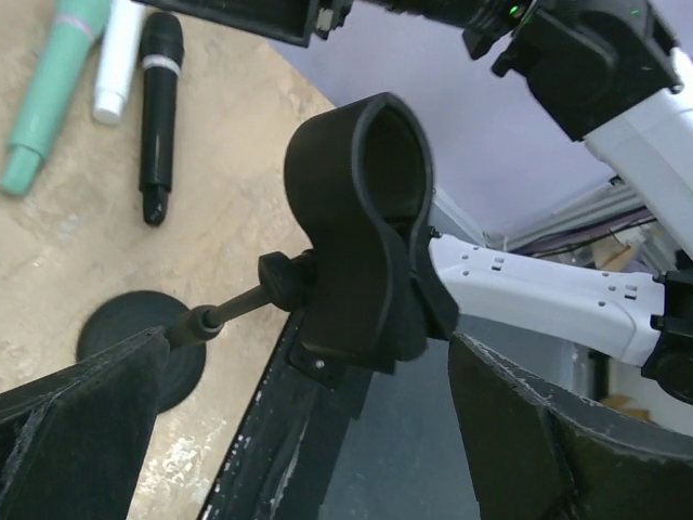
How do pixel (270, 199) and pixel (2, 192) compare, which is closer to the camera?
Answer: Looks like pixel (2, 192).
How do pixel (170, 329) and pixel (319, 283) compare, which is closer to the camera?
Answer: Looks like pixel (319, 283).
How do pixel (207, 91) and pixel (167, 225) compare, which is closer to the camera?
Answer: Looks like pixel (167, 225).
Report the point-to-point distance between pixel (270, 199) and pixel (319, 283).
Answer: Just about 37.7 centimetres.
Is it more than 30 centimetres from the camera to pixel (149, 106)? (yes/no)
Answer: Yes.
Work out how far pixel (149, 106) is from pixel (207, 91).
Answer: Close to 10.1 centimetres.
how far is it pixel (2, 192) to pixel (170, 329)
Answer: It's about 19.8 centimetres.
